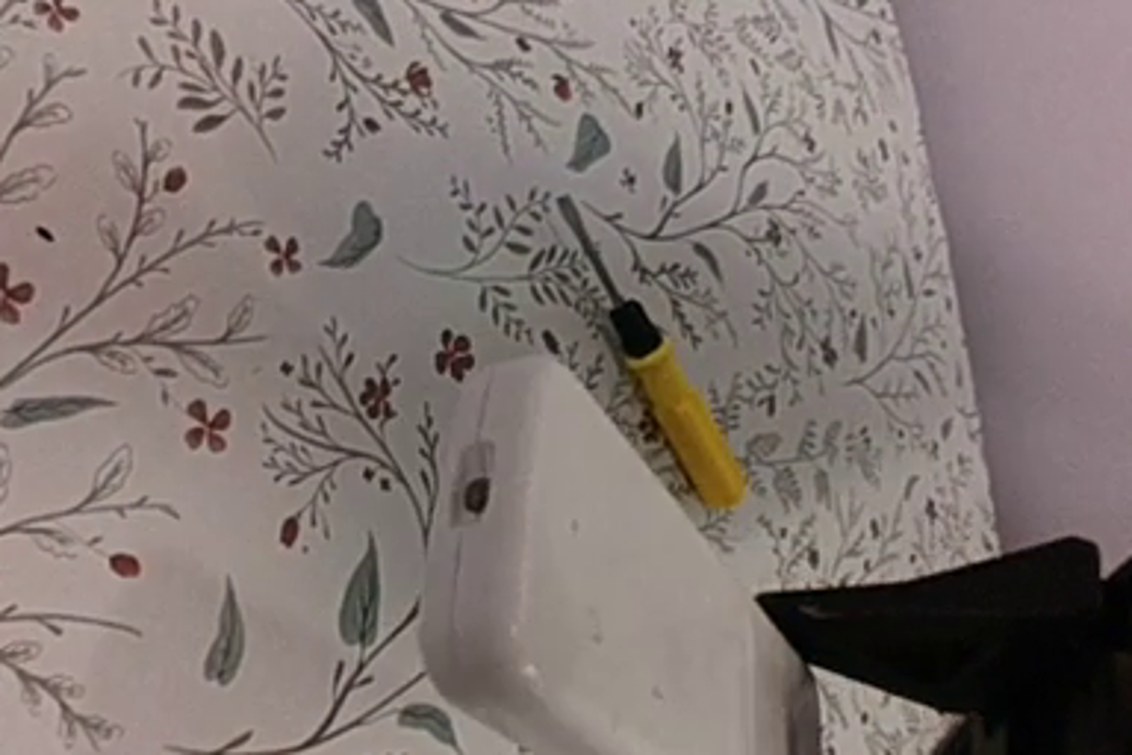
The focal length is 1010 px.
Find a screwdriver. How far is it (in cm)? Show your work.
Location: (679, 408)
Edges: (560, 205), (734, 506)
Apparent size = √((734 − 560)² + (506 − 205)²) = 348 px
Real size ≈ 14.1 cm
Depth = focal length × real size ÷ apparent size = 1010 × 14.1 ÷ 348 = 40.9 cm
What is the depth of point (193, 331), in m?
0.23
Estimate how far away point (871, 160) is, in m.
0.65
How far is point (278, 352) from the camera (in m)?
0.26
